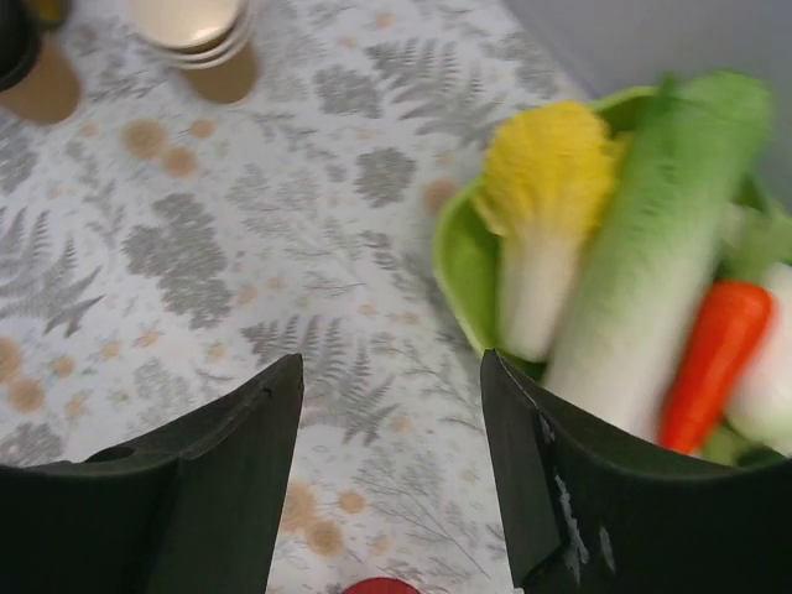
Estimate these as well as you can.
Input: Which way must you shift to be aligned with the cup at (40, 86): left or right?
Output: Left.
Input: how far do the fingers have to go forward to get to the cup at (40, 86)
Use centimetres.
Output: 30.9 cm.
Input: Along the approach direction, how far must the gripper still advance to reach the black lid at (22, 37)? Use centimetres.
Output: 30.5 cm.
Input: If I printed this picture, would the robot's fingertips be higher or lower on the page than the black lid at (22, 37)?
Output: Lower.
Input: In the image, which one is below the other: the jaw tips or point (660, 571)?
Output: Point (660, 571).
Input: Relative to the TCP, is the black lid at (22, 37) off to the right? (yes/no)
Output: No.
